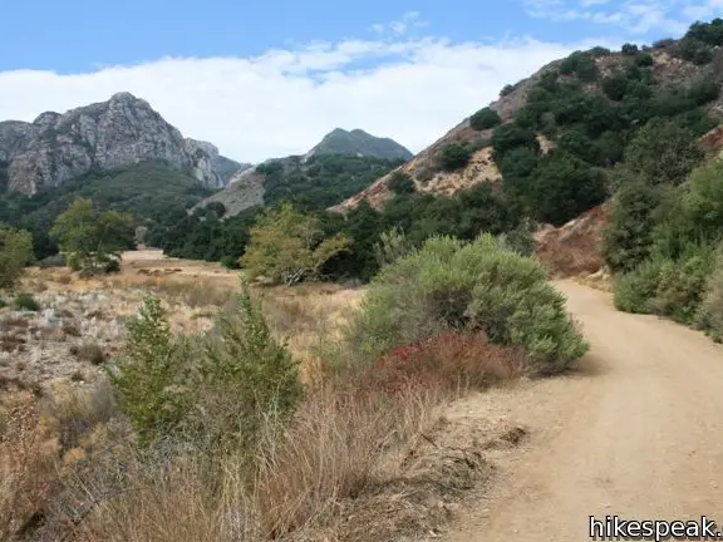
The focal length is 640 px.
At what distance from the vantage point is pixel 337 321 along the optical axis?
17826 millimetres

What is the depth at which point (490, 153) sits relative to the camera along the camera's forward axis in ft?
205

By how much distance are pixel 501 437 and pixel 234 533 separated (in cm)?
356

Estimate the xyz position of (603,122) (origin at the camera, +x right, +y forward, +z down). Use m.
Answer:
(22.35, 58.53, -13.75)

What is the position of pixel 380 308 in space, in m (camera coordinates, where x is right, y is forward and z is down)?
(0.34, 11.07, 0.64)

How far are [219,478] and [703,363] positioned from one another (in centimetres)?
899

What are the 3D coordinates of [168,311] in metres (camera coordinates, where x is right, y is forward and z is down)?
(-8.21, 27.27, 1.74)

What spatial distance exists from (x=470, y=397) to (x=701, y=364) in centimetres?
471

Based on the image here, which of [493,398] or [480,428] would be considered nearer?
[480,428]

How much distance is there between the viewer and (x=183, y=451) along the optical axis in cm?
546

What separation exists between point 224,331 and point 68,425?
5563 millimetres

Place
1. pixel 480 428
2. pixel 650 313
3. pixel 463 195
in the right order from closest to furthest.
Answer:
pixel 480 428 < pixel 650 313 < pixel 463 195

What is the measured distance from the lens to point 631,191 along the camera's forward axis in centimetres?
2636

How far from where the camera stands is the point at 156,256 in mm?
77907

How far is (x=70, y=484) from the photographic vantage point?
5249 mm

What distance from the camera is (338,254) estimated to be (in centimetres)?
4675

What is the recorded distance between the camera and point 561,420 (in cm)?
735

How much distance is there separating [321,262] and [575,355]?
114 ft

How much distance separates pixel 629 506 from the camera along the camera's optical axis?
4.74 meters

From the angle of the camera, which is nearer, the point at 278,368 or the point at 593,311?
the point at 278,368

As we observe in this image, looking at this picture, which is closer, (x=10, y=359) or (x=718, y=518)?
(x=718, y=518)

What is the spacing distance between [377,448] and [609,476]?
2.00 metres

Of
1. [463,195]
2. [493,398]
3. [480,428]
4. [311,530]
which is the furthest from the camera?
[463,195]
